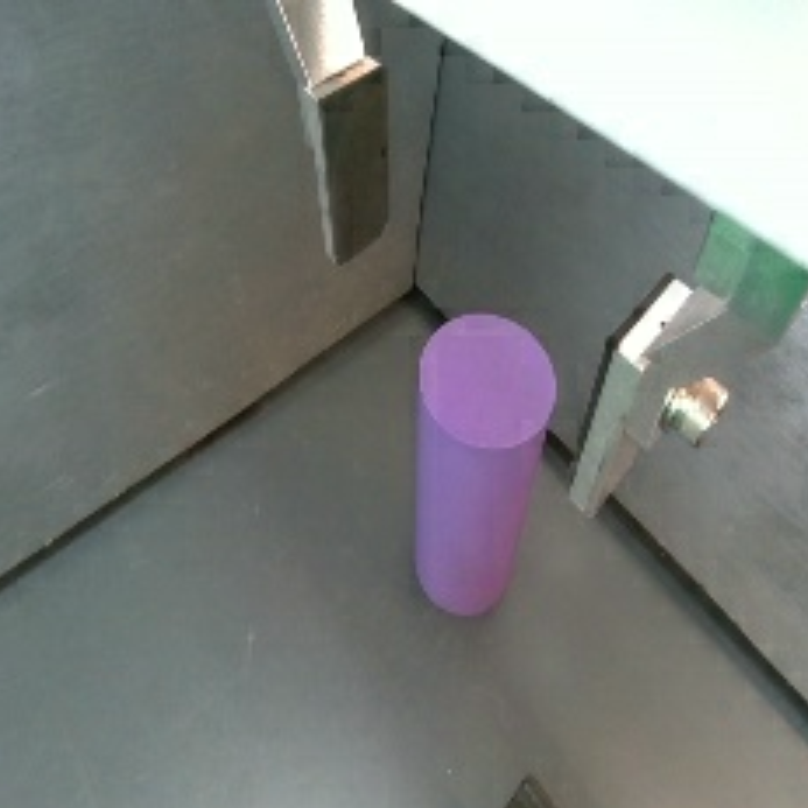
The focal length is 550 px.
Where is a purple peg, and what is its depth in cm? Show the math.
Location: (477, 473)
Endpoints: (416, 463), (535, 466)
Apparent size = √((535 - 416)² + (466 - 463)²) = 119 px
Real size ≈ 4.5 cm
Distance from the camera = focal length · real size / apparent size = 550 · 4.5 / 119 = 20.8 cm
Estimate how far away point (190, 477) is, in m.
0.293
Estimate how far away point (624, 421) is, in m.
0.114
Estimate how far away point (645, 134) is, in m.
0.072
